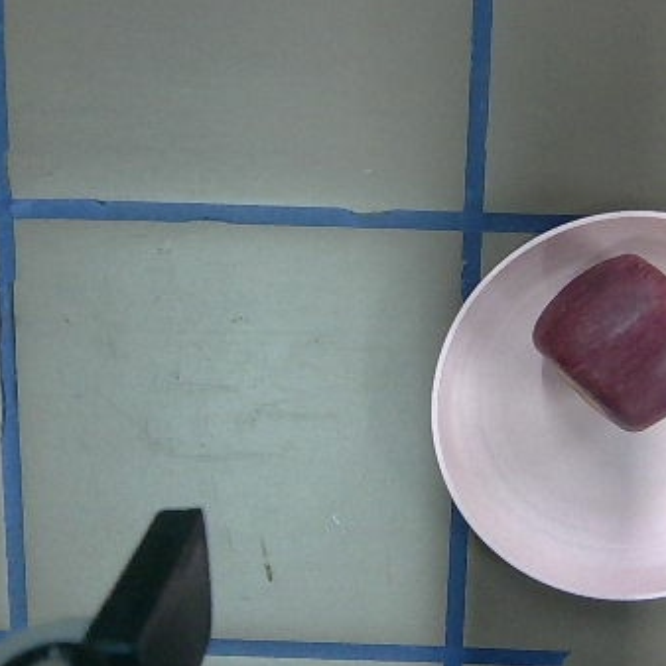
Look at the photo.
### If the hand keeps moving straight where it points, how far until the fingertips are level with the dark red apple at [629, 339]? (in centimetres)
~24.5 centimetres.

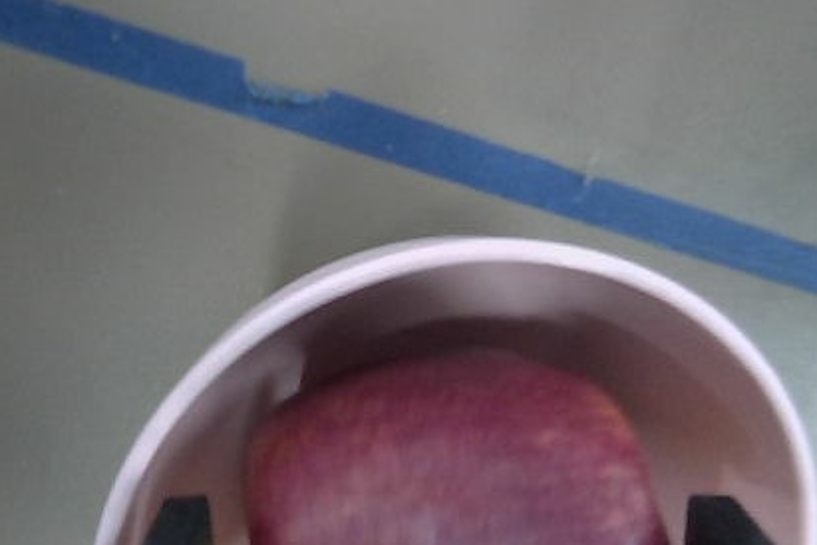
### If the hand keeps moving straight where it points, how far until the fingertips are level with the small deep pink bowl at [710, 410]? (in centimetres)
~3.9 centimetres.

